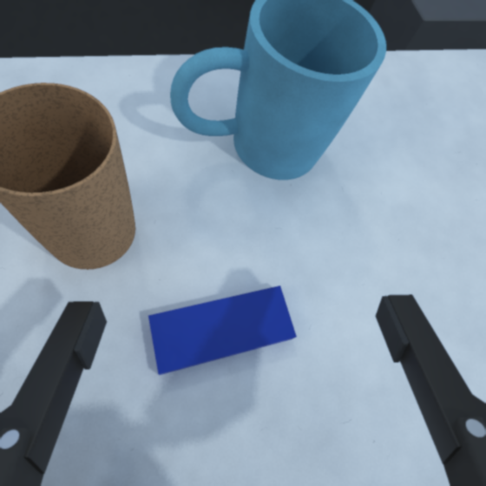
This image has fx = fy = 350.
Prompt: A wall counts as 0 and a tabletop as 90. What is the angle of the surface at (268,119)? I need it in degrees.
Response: approx. 2 deg

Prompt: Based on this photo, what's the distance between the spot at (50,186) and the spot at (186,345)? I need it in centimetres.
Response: approx. 11.3 cm

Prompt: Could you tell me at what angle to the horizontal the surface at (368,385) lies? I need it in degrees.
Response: approx. 0 deg

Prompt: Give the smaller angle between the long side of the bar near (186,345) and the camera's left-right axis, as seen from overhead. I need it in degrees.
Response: approx. 15 deg

